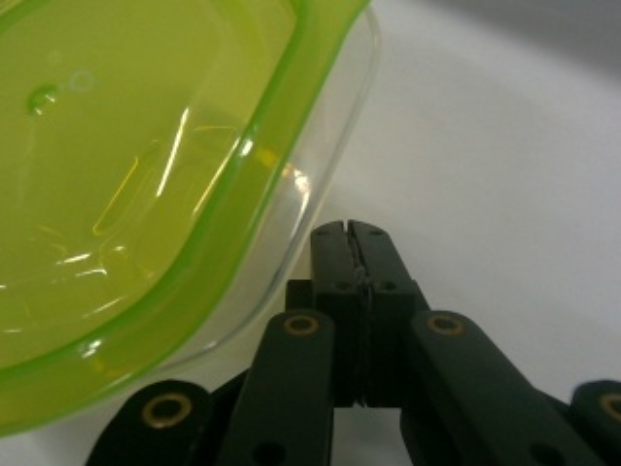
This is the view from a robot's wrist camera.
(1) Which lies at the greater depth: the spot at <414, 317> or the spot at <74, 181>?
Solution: the spot at <74, 181>
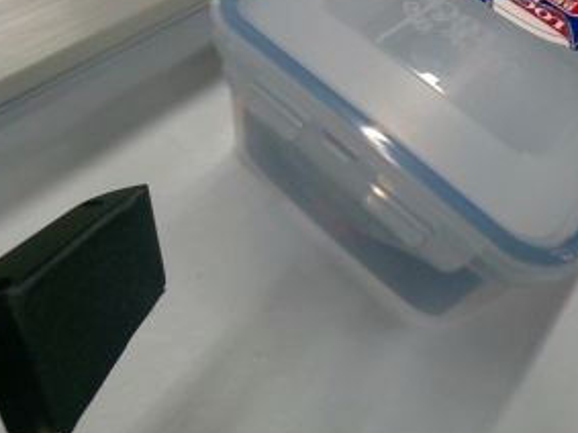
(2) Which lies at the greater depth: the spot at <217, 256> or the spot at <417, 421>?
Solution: the spot at <217, 256>
